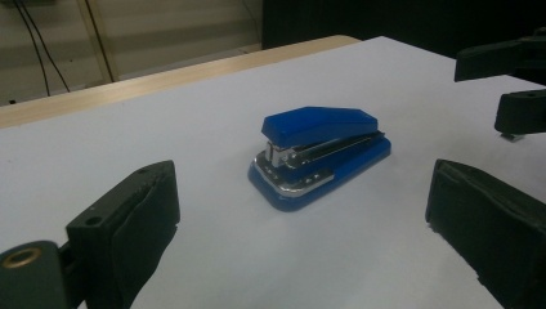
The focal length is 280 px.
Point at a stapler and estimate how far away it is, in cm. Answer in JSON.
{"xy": [326, 143], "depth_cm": 22.5}
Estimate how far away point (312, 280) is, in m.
0.165
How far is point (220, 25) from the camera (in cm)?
156.0
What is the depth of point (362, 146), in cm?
24.9
